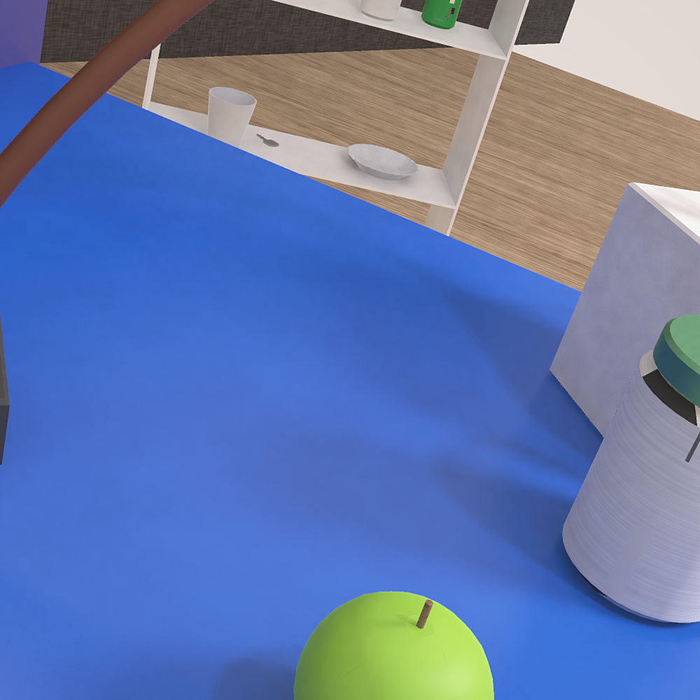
**How far do you reckon the spot at (486, 652) is from the spot at (66, 108)? Answer in mm. Roughly is fine.**
Around 269 mm

**The spot at (66, 108) further away than the spot at (432, 661)?**
Yes

**How far away does the spot at (269, 156) sit from the point where this was shot? Answer in mm. Roughly is fine.**
Around 2086 mm

